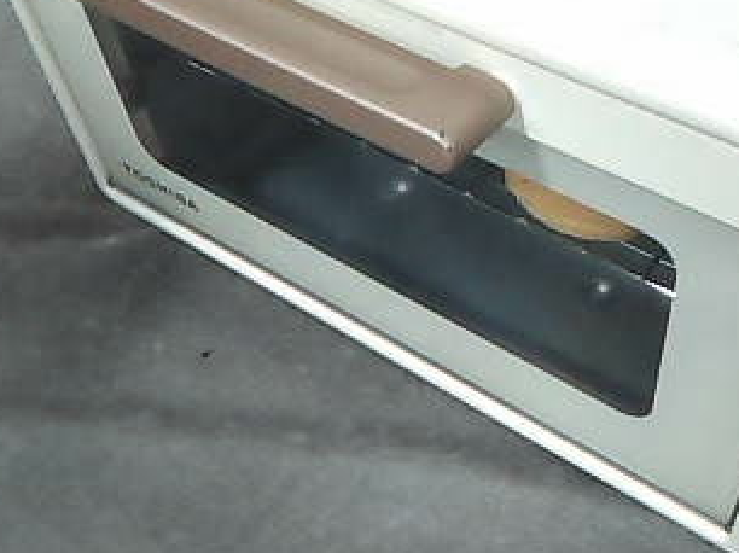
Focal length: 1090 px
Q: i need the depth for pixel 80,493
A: 0.425 meters
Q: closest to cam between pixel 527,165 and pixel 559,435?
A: pixel 527,165
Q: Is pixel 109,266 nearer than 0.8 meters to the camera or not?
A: yes
